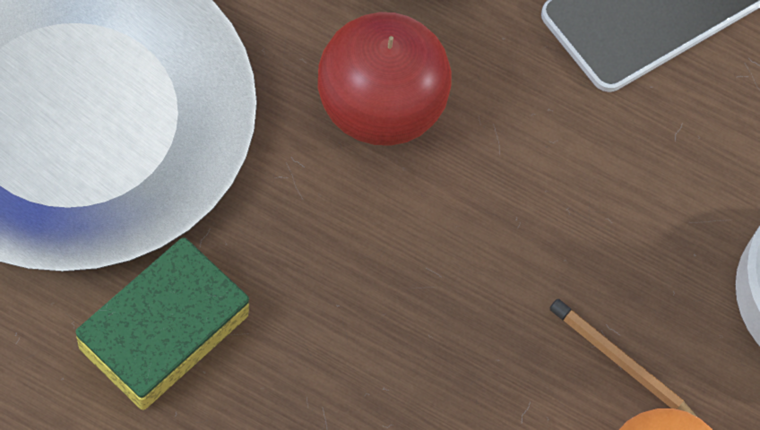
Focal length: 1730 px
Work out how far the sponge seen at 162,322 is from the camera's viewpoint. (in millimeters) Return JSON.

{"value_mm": 1002}

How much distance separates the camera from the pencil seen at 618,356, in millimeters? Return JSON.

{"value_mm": 1036}

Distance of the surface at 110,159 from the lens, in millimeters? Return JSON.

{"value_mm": 1071}

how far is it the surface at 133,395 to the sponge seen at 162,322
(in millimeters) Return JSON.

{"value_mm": 45}

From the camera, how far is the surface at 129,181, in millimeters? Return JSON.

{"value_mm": 1065}

